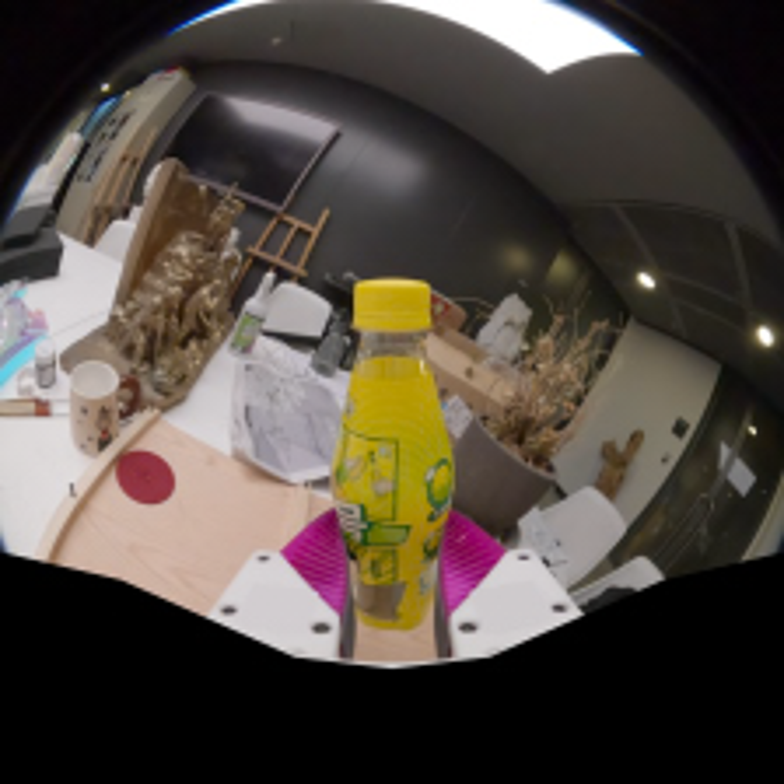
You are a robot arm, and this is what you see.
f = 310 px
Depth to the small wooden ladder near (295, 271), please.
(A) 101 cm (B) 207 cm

B

